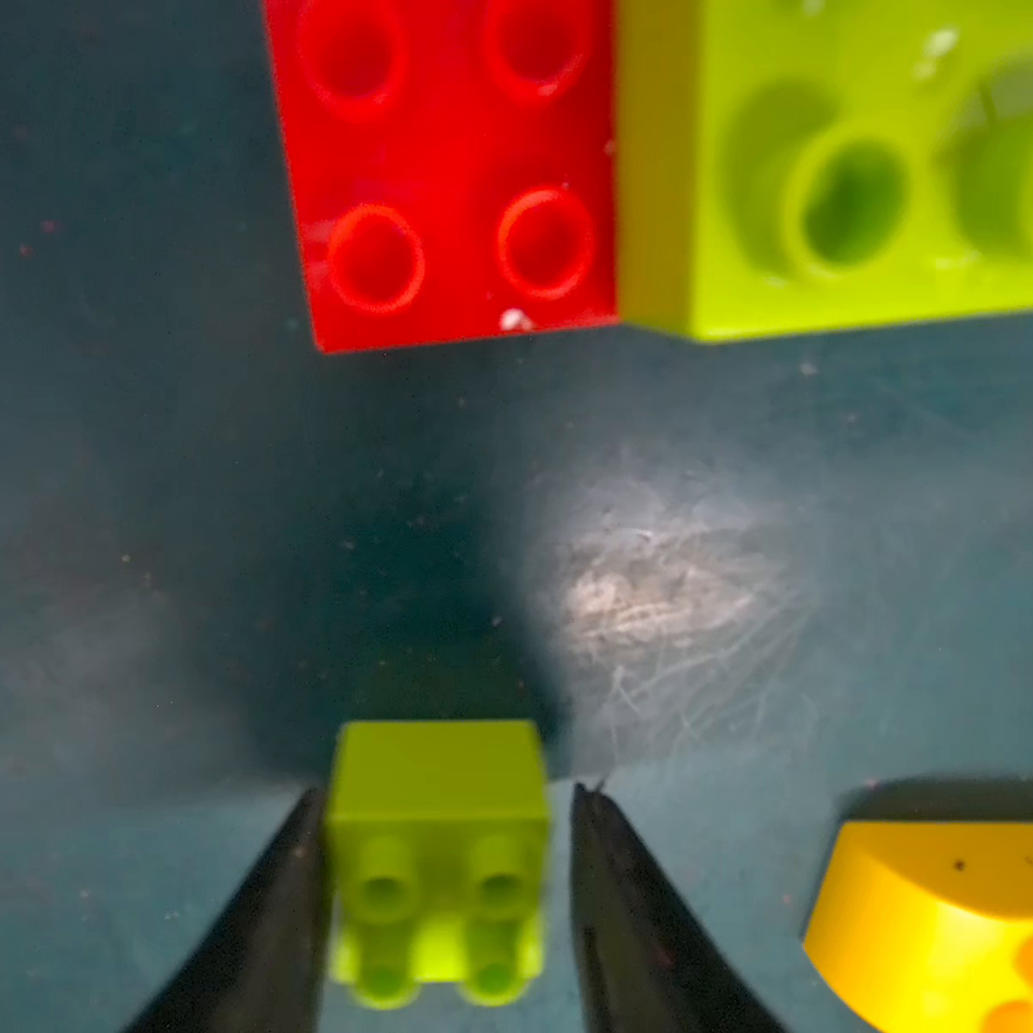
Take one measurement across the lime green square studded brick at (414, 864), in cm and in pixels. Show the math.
Actual size ~ 2.8 cm
Edge pixels: (330, 864), (543, 864)
Size in pixels = 543 - 330 = 213 px
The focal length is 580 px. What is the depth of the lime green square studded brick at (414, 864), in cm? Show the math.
Distance = focal length * actual size / size in pixels = 580 * 2.8 / 213 = 7.6 cm
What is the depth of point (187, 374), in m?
0.080
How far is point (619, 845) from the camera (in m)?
0.081
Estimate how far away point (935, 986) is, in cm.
10.0
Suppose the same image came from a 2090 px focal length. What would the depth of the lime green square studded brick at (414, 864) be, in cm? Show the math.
Distance = focal length * actual size / size in pixels = 2090 * 2.8 / 213 = 27.5 cm
